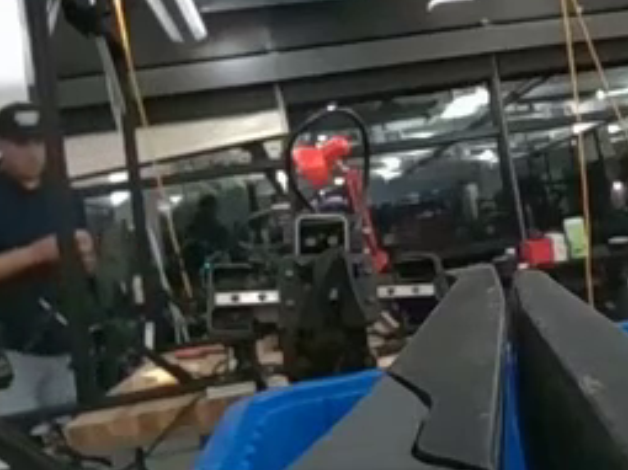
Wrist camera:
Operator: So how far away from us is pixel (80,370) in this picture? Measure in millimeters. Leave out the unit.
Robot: 1996
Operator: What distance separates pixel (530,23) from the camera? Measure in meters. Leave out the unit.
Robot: 5.336
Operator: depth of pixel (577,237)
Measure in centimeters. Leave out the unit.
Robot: 457.9
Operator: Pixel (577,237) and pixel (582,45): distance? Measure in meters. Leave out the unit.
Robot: 1.542
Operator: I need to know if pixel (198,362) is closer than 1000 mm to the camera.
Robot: no
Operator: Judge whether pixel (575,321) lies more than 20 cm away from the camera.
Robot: no
